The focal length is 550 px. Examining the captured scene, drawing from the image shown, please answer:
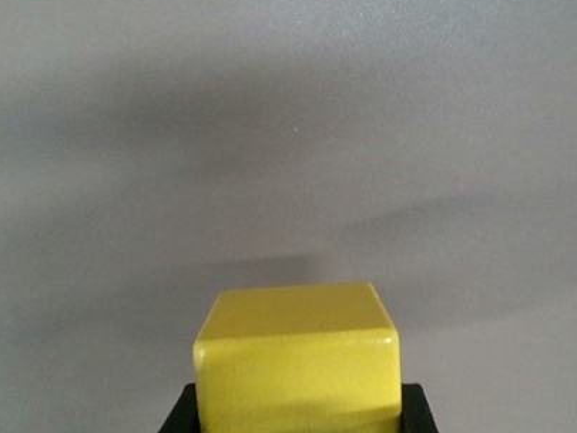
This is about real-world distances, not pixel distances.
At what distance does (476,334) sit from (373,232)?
6.6cm

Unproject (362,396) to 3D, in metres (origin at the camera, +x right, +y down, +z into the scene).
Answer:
(0.018, 0.043, 0.131)

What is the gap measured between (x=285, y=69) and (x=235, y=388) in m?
0.118

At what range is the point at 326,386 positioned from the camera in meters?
0.131

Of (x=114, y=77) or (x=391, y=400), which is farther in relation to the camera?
(x=114, y=77)

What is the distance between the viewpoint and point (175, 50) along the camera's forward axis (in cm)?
20.0

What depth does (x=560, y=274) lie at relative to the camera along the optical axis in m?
0.223

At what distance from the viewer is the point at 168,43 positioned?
200mm

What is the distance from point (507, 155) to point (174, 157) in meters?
0.128

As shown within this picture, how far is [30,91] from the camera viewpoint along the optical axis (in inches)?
8.09

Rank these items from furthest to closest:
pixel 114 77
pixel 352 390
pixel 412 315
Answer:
pixel 412 315 > pixel 114 77 > pixel 352 390

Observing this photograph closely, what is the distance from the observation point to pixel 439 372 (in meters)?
0.238

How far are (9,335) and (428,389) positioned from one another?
0.177 metres

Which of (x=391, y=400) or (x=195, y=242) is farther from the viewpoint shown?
(x=195, y=242)

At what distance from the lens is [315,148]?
21.0 cm

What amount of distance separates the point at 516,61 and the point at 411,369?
0.135m

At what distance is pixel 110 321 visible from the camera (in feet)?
0.762

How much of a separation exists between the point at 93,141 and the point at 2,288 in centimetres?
7.2

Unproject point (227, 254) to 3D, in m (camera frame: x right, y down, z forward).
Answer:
(-0.024, 0.015, 0.223)

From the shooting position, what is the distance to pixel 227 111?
0.677ft

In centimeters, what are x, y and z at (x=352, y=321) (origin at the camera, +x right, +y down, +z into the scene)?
(1.6, 2.6, 13.9)

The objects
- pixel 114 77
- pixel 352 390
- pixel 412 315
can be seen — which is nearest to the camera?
pixel 352 390

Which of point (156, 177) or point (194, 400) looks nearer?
point (194, 400)
